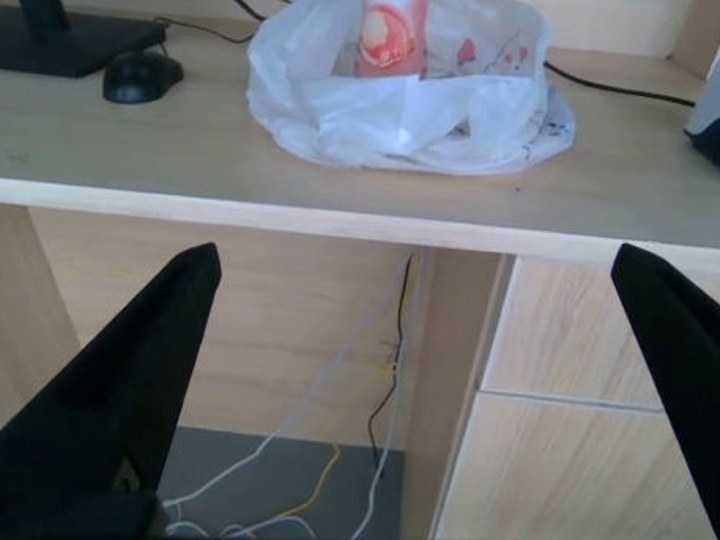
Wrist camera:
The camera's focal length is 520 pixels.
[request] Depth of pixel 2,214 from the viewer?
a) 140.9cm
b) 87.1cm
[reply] b
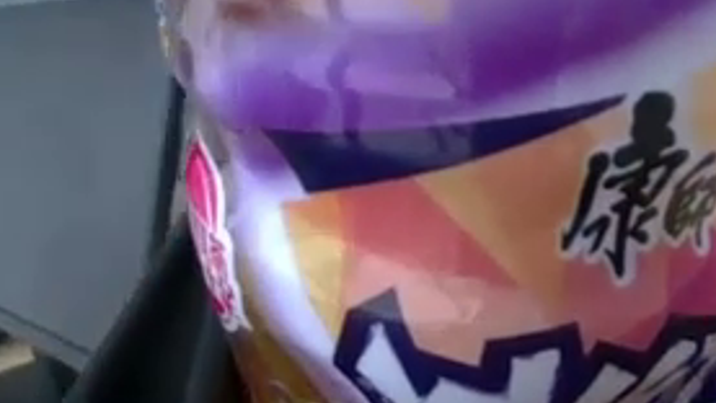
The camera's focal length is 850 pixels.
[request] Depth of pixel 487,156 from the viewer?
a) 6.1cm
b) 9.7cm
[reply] a
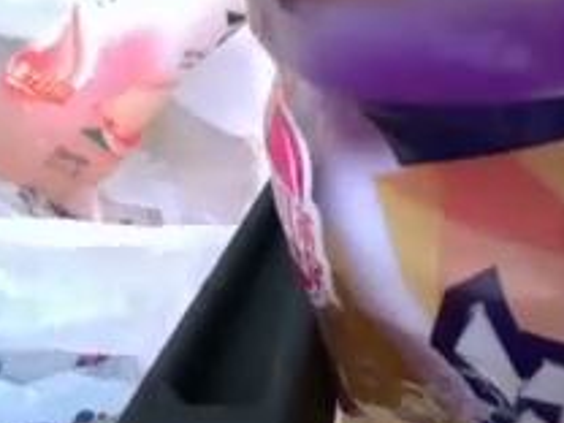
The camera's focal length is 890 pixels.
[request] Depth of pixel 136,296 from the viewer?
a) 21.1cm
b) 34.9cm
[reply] b
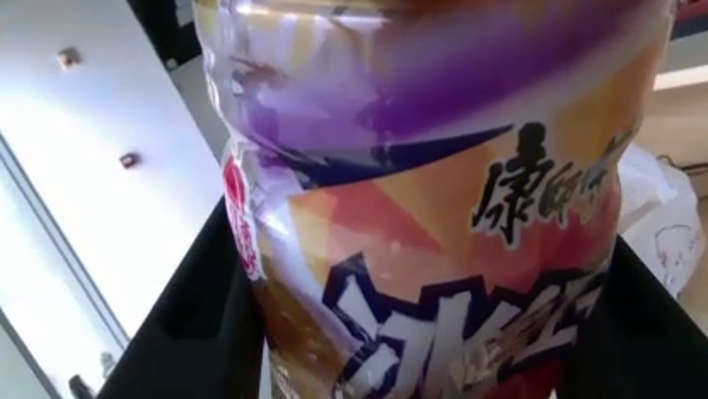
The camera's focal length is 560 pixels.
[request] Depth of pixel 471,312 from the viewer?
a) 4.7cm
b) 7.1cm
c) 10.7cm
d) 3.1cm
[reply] b
